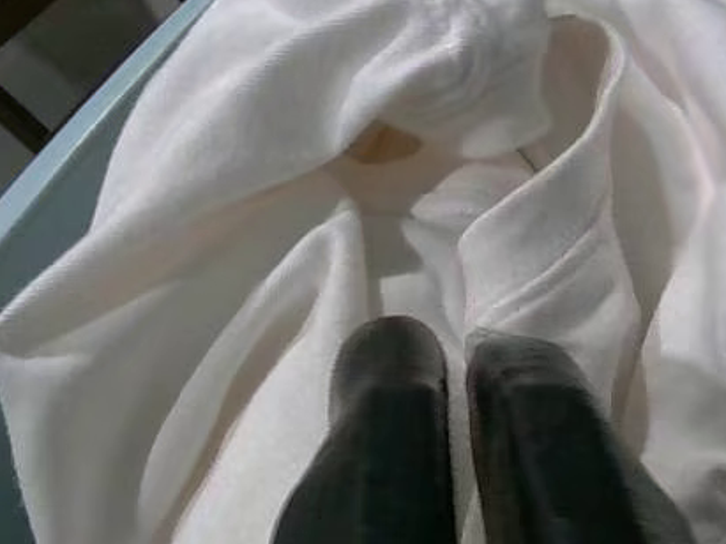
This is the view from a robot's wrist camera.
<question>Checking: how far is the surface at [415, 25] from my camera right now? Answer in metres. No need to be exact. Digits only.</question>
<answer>0.14</answer>
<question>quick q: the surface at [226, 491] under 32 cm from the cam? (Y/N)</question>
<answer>Y.</answer>
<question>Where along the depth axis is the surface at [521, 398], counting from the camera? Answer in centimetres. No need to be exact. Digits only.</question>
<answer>7</answer>
